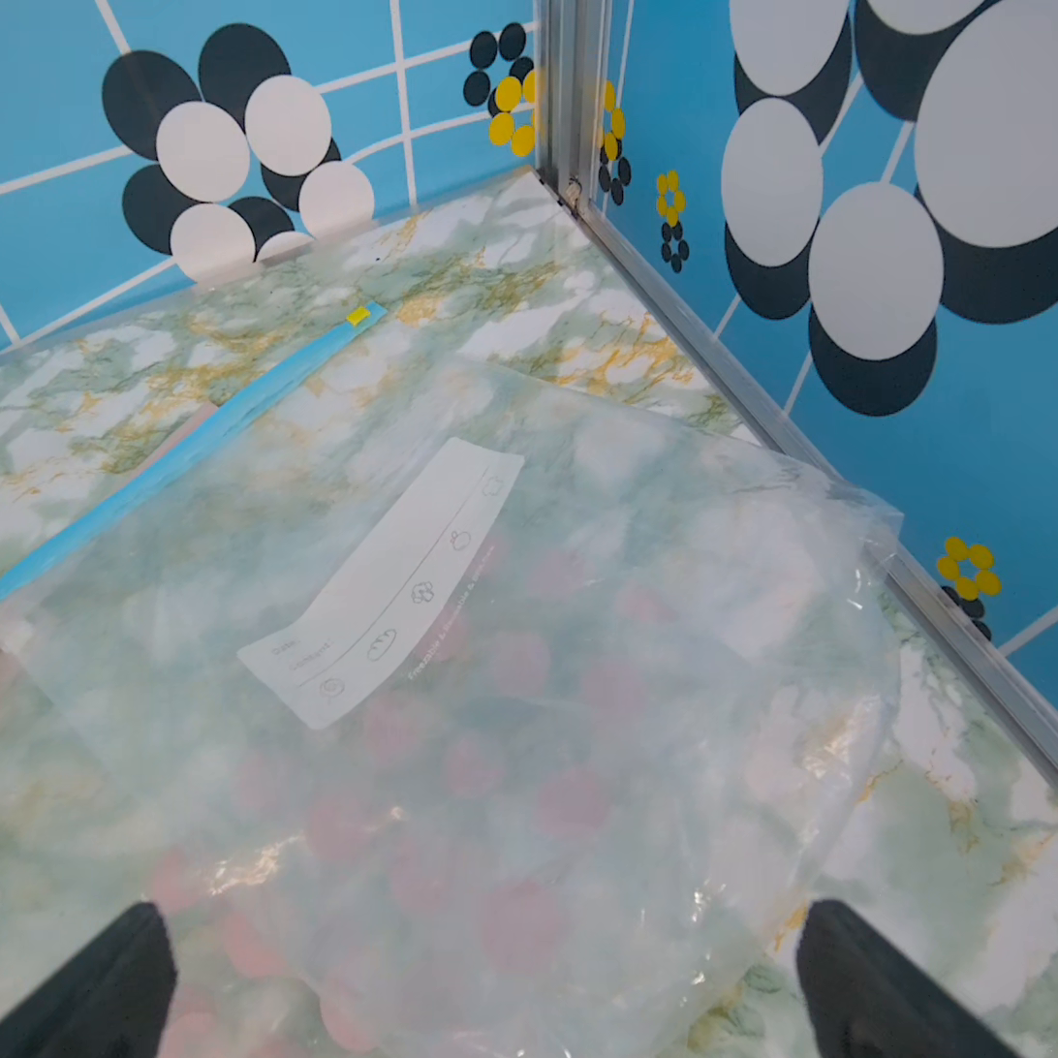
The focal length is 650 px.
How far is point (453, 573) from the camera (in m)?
0.320
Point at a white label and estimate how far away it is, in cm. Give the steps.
Position in the image: (338, 651)
Edges: (280, 698), (519, 456)
Apparent size = sqrt((519 - 280)^2 + (698 - 456)^2) = 340 px
True size: about 16.9 cm
Depth = focal length * true size / apparent size = 650 * 16.9 / 340 = 32.3 cm
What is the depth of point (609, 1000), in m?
0.231
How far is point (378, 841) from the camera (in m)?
0.262
